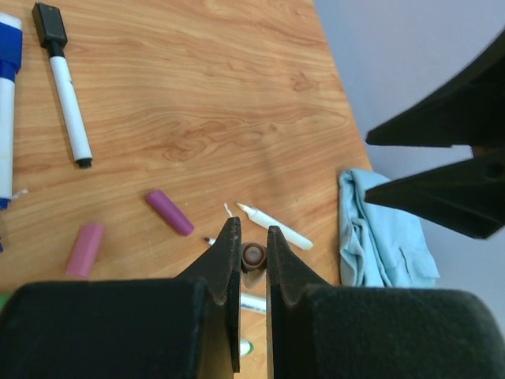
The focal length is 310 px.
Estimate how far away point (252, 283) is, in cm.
12.5
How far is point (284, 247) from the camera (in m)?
0.109
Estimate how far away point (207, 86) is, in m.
0.297
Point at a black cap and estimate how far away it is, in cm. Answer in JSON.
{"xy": [50, 27], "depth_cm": 18.7}
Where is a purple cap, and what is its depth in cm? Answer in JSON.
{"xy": [158, 200], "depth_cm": 21.8}
